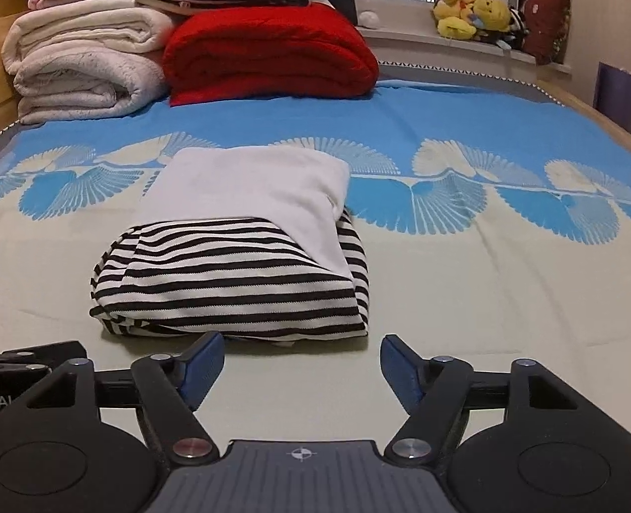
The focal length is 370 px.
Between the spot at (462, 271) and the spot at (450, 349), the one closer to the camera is the spot at (450, 349).
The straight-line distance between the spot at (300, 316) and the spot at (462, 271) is 217 millimeters.
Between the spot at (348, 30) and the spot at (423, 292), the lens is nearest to the spot at (423, 292).
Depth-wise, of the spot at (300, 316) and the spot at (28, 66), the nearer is the spot at (300, 316).
